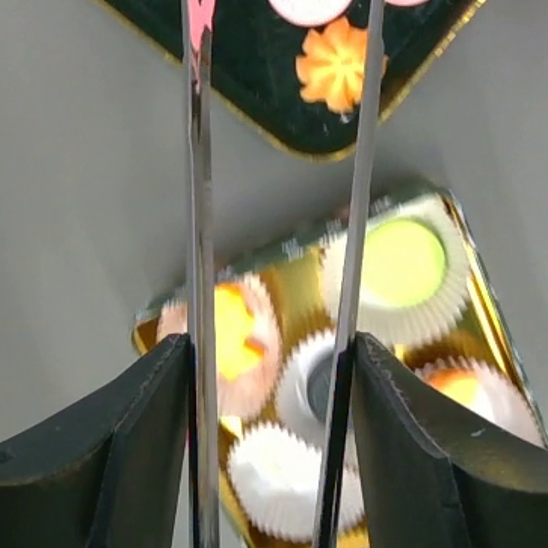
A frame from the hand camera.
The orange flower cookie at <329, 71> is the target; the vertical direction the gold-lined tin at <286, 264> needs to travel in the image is up.
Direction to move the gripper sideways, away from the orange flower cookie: left.
